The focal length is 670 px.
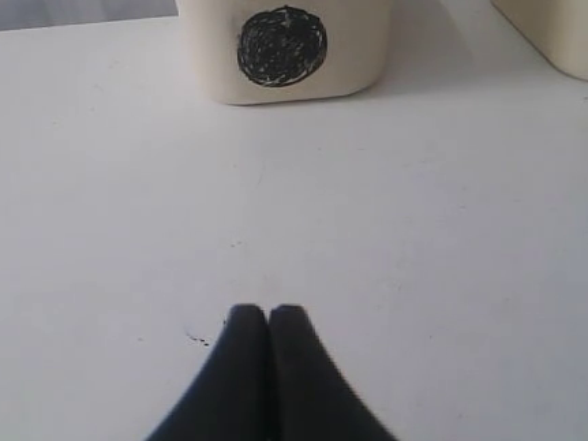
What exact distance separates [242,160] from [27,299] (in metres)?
0.17

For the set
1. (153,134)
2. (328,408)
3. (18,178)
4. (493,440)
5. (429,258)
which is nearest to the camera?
(328,408)

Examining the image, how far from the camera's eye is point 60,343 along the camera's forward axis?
0.34 meters

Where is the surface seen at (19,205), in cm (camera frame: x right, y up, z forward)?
(-18.2, 1.0, 43.9)

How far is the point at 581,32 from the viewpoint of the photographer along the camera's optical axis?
0.49 meters

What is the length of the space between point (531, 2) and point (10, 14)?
22.13 inches

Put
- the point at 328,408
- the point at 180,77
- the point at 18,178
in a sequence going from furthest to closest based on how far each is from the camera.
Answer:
the point at 180,77, the point at 18,178, the point at 328,408

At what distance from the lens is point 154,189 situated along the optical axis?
0.44 m

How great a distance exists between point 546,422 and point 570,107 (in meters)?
0.28

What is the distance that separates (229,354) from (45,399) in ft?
0.81

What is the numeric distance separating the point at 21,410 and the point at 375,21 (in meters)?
0.34

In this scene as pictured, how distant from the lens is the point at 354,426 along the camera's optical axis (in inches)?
3.19

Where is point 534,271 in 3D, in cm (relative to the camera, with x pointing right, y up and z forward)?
(12.6, -2.6, 36.4)

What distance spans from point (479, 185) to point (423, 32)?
0.24 metres

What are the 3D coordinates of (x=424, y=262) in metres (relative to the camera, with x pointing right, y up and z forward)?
(0.071, -0.023, 0.373)

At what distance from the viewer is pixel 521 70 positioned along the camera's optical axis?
545 millimetres

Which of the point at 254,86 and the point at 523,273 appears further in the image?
the point at 254,86

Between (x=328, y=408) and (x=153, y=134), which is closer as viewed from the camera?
(x=328, y=408)

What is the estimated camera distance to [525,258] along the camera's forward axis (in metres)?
0.37

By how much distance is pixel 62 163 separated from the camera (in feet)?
1.57

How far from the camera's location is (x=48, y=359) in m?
0.33

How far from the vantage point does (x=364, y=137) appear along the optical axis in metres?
0.48

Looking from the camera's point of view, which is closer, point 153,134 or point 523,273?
point 523,273
